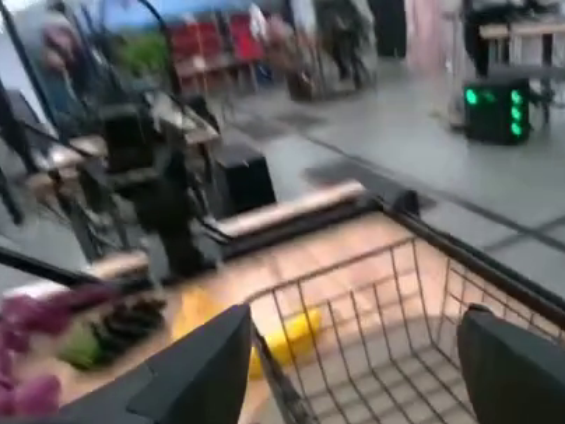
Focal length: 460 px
**To narrow the gripper's gap from the basket at 369,392, is a move to the left or to the right needed?**
right

**is the yellow fruit at 302,330 right of my fingertips?**
no

